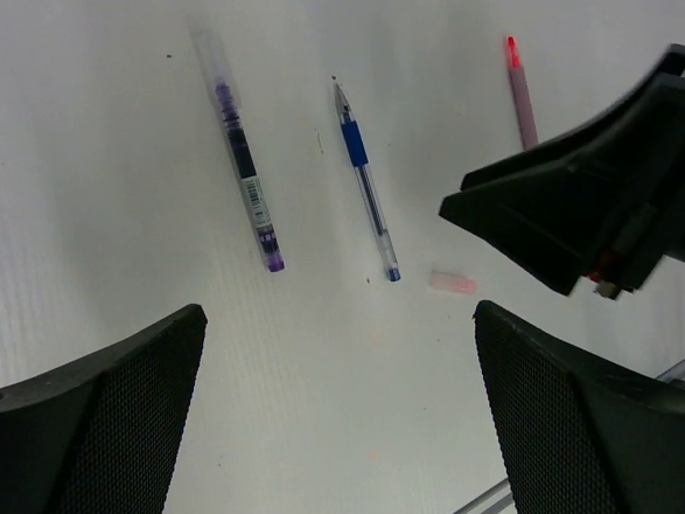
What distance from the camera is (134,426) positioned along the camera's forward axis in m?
0.100

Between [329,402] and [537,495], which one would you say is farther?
[329,402]

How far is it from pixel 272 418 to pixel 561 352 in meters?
0.223

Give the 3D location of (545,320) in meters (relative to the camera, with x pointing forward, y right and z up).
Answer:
(0.423, 0.188, -0.059)

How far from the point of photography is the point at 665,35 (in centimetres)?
51.8

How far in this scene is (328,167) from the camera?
0.299 m

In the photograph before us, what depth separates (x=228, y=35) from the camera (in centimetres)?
26.2

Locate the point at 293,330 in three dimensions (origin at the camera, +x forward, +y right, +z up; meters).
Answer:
(0.291, -0.031, -0.046)

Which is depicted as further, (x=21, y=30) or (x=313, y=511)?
(x=313, y=511)

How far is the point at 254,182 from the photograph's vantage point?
0.872 ft

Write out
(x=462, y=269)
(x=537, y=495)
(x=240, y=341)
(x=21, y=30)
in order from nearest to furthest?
1. (x=537, y=495)
2. (x=21, y=30)
3. (x=240, y=341)
4. (x=462, y=269)

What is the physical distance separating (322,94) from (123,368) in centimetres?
24.1

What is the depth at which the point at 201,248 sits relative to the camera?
0.850ft

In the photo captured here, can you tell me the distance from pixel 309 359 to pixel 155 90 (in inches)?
7.19

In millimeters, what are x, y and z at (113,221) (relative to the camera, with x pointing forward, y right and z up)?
(236, -119, 18)

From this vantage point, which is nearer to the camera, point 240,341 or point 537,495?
point 537,495

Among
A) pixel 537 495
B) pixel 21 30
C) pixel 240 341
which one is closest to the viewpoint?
pixel 537 495

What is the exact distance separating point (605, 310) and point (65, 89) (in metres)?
0.500

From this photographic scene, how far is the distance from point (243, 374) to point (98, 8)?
8.32 inches

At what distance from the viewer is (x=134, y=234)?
24.1cm

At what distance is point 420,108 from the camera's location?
1.106ft

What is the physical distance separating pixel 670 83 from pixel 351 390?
244 mm

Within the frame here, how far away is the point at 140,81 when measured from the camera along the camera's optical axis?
0.240 meters
